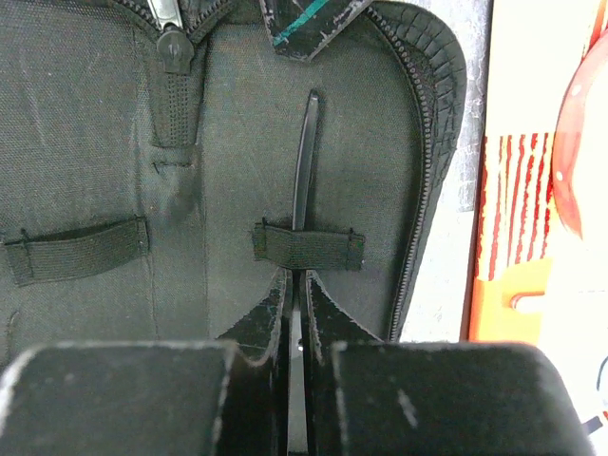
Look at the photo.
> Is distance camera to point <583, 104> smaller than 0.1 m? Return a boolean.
false
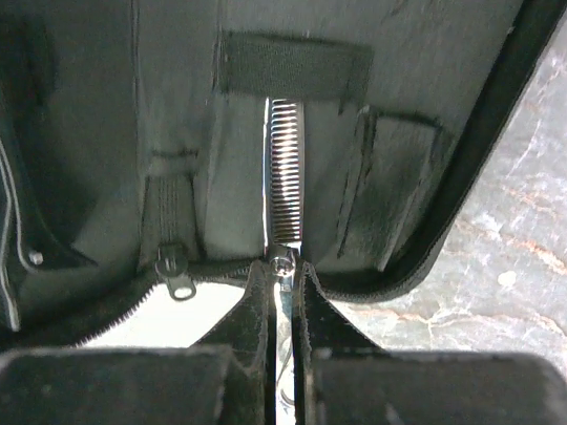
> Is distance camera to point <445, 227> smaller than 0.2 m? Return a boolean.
true
